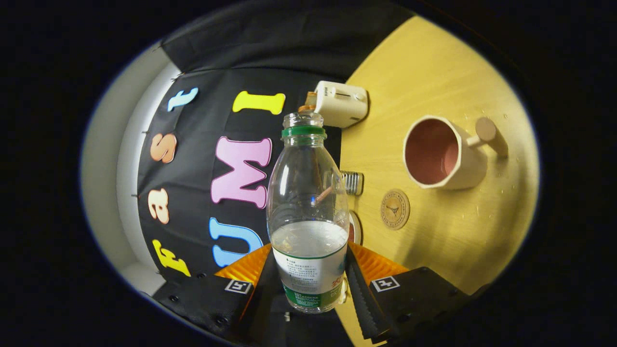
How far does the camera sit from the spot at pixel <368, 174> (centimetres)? approximately 45.5 cm
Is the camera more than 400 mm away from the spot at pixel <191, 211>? yes
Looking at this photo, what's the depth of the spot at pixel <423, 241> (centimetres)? approximately 21.0 cm
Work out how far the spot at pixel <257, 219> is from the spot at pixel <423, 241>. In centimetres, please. approximately 63.9 cm
